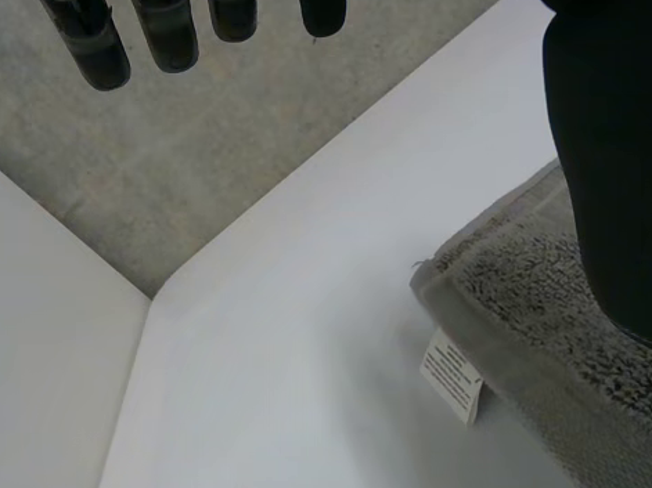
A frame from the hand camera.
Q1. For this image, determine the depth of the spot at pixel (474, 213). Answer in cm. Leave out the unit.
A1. 31.6

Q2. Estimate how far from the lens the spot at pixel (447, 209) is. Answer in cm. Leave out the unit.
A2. 34.0

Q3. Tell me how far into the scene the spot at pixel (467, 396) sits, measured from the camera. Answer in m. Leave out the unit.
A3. 0.212

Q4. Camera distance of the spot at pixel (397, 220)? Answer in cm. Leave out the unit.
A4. 37.4

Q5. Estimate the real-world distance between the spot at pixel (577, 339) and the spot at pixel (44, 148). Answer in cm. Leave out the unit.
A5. 60.3

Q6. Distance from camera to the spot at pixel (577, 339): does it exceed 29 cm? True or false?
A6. False

